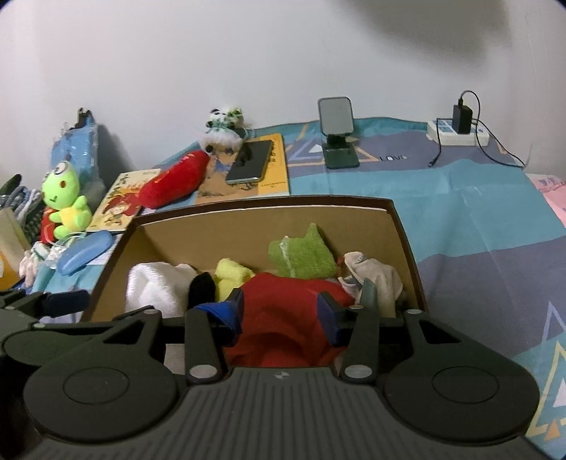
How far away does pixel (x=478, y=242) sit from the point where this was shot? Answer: 32.0 centimetres
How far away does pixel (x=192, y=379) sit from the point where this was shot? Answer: 5.2 centimetres
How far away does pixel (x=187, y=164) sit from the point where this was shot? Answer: 51.3 centimetres
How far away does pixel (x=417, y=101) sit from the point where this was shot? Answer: 53.8 centimetres
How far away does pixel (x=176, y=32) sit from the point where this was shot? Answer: 43.4 centimetres
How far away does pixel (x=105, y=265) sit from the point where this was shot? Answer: 24.7 centimetres
